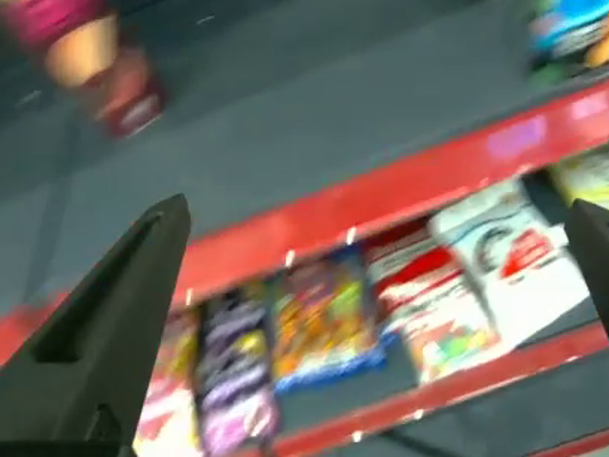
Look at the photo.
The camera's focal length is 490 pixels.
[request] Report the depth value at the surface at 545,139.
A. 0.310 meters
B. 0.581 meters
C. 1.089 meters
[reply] A
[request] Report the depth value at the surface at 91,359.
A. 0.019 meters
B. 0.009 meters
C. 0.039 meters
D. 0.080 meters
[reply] D
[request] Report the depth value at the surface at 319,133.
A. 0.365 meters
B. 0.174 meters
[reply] A
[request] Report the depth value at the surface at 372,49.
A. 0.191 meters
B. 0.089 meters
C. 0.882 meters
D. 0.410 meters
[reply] D
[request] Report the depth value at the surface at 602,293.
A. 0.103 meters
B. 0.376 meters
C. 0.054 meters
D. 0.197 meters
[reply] A
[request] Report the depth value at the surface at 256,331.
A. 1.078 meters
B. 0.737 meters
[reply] B
